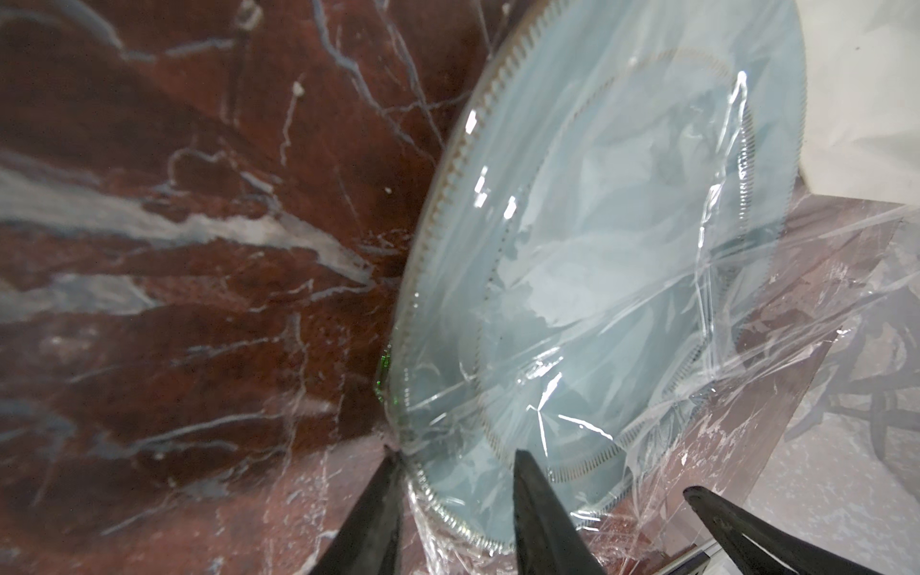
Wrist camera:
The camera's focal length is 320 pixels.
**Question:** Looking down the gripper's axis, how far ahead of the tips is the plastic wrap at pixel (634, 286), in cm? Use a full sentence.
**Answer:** Along where the gripper points, the separation between its tips and the plastic wrap at pixel (634, 286) is 5.2 cm.

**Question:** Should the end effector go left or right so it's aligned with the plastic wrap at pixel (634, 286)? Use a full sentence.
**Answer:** Aligning the TCP with the plastic wrap at pixel (634, 286) requires a shift to the right.

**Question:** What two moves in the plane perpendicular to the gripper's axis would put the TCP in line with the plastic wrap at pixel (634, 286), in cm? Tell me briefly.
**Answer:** Shift 7.0 cm right and 3.0 cm up.

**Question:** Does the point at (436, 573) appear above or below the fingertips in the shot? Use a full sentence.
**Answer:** In the shot, the point at (436, 573) is below the fingertips.

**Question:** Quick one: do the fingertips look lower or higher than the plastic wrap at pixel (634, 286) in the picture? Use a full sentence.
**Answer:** In the picture, the fingertips appear lower than the plastic wrap at pixel (634, 286).

